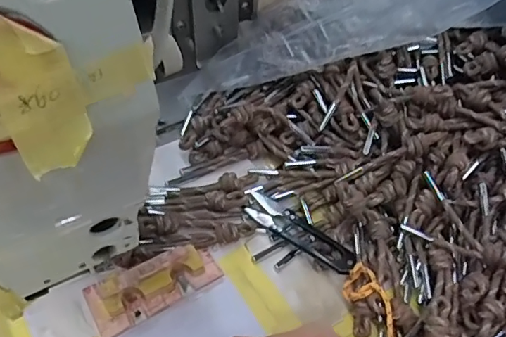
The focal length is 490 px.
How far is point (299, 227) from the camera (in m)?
0.351
